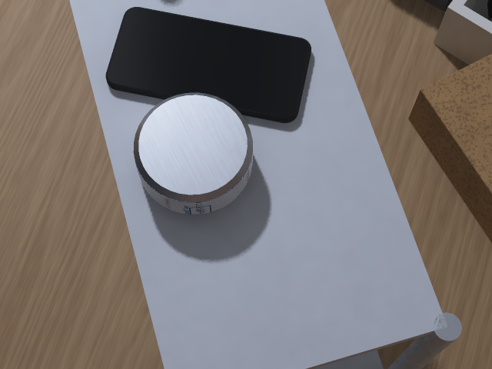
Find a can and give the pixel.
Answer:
[194,153]

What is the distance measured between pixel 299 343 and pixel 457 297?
0.342 m

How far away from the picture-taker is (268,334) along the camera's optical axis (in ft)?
2.000

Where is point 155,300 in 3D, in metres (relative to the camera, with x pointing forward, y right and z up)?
(0.618, -0.063, -0.081)

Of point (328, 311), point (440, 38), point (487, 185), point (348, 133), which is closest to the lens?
point (328, 311)

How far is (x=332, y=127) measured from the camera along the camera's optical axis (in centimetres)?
66.6

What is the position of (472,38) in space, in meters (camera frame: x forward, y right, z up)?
(0.952, 0.244, 0.158)

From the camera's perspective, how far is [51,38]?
1.005 m

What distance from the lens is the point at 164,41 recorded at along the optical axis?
68.3 cm

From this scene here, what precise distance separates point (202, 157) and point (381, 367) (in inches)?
13.92

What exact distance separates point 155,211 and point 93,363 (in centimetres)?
29.3

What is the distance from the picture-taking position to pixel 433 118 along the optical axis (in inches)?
35.76

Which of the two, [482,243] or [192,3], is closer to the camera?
[192,3]

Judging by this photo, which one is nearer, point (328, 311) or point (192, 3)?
point (328, 311)

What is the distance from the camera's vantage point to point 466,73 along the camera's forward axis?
2.992 ft

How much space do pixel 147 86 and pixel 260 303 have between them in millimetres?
186

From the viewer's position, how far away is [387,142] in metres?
0.961

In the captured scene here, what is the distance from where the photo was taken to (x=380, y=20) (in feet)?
3.334
